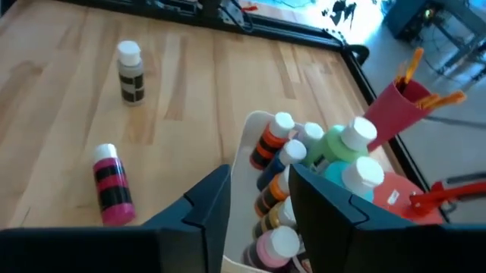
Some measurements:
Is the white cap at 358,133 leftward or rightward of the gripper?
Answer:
Hmm, right.
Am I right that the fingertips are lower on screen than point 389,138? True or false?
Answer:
True.
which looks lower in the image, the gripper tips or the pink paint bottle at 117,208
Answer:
In the image, the pink paint bottle at 117,208 appears lower than the gripper tips.
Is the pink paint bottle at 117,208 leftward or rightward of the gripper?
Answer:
Hmm, left.
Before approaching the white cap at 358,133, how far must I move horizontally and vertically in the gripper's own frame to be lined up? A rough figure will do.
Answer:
It's 10 centimeters right and 3 centimeters down in the gripper's frame.
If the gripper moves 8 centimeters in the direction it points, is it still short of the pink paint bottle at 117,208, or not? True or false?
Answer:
true
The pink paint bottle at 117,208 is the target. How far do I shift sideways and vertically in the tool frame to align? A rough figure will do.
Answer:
Move 15 centimeters left and 11 centimeters down.
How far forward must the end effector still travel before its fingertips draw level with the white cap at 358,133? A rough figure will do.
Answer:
13 centimeters along the approach axis.
